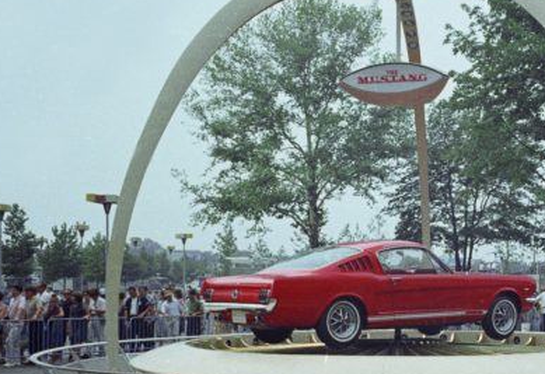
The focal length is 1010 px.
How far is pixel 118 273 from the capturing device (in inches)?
542

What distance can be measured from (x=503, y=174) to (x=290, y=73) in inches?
362

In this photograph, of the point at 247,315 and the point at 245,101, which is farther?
the point at 245,101

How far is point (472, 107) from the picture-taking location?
118 ft

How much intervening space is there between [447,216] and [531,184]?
12926mm

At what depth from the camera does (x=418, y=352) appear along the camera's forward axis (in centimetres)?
1462

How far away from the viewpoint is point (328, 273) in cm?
1305

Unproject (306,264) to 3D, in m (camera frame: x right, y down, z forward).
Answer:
(0.45, 1.03, 13.63)

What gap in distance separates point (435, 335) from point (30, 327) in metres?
9.89

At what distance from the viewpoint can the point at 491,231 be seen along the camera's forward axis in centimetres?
5107

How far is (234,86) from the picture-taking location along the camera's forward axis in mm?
40805

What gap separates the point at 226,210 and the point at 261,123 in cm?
382

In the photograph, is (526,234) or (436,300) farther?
(526,234)

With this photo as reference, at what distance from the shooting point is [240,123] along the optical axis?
4013 centimetres

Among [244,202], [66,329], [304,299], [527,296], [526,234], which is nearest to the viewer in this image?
[304,299]

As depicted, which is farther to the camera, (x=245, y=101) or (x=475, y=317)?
(x=245, y=101)

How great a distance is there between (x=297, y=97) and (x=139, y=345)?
56.4 feet

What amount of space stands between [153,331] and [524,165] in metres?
17.0

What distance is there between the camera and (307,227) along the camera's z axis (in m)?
40.6

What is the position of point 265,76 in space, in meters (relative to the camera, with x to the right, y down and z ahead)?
(-0.28, -4.41, 40.21)

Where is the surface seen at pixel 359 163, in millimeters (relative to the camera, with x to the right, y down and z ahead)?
(3397, -938, 39678)

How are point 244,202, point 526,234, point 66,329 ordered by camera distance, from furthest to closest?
point 526,234, point 244,202, point 66,329

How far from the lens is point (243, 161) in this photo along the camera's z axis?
40484 mm
